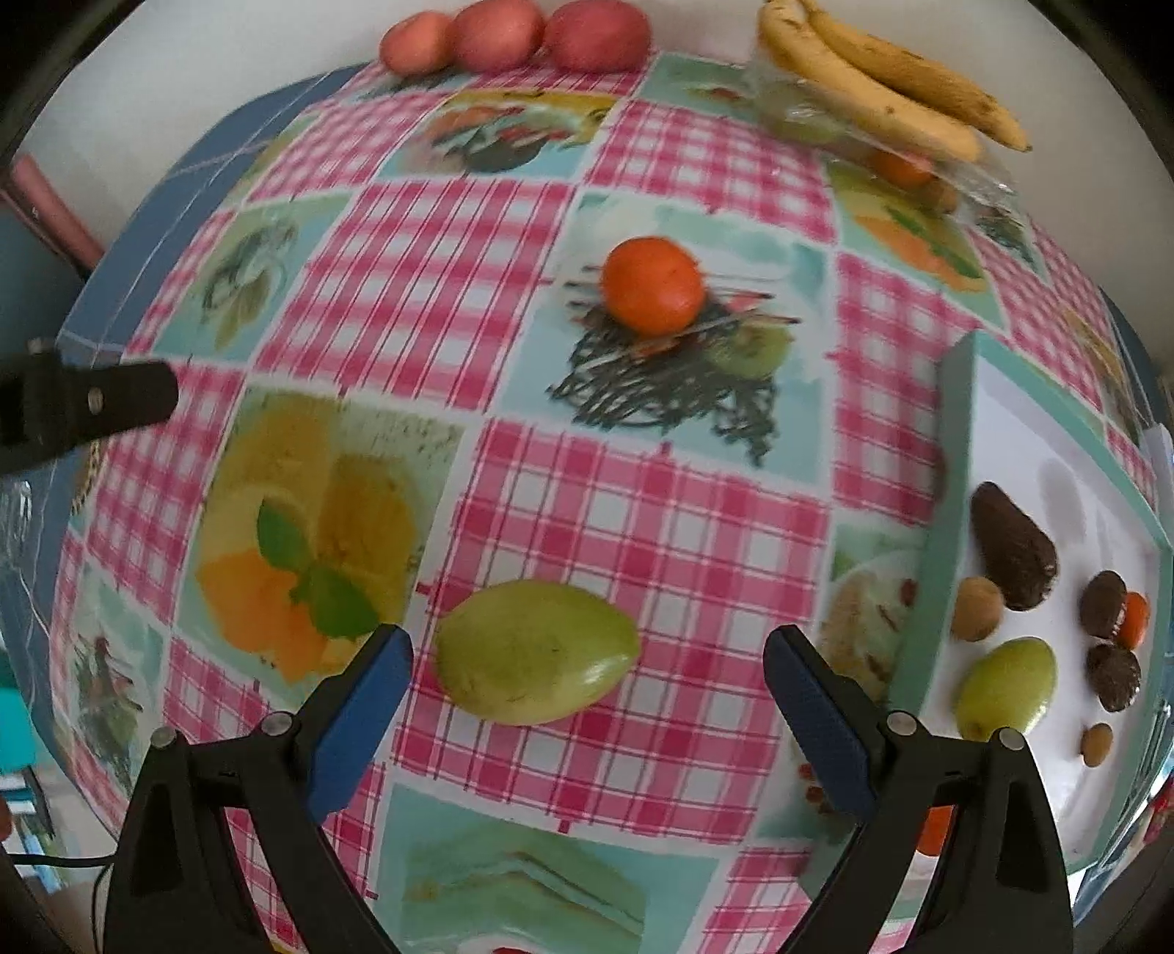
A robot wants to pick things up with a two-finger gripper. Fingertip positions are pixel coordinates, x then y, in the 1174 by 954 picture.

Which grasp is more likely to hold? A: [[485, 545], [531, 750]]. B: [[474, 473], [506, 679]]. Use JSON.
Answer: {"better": "A", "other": "finger_hits_object"}

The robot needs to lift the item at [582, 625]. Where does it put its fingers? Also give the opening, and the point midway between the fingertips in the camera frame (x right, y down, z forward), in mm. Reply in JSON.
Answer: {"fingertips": [[542, 546], [543, 740]], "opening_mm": 57, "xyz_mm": [-12, 40, 123]}

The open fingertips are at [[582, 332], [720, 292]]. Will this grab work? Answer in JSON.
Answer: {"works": true}

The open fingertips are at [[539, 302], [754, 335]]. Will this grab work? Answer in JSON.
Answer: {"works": true}

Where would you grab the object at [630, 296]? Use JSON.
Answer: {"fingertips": [[572, 289], [726, 318]]}

